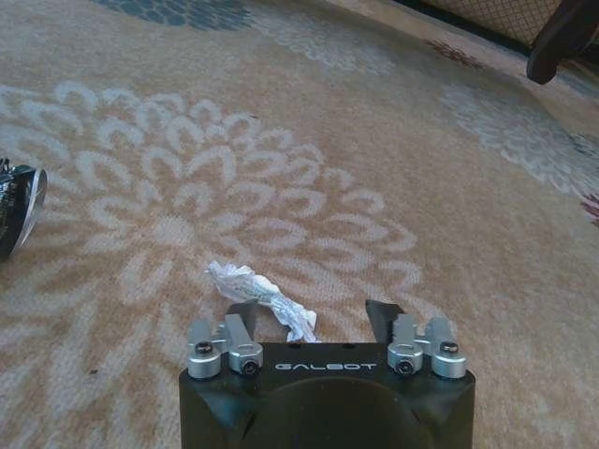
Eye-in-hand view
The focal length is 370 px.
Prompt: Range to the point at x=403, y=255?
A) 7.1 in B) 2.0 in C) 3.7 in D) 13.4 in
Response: D)

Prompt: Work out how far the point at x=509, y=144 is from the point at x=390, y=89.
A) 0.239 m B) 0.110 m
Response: A)

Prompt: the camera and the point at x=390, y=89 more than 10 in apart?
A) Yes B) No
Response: A)

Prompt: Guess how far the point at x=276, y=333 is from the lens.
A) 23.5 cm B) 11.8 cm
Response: A)

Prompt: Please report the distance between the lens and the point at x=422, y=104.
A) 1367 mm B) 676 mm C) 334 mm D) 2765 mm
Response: B)

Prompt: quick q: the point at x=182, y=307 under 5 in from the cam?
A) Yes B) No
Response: B)

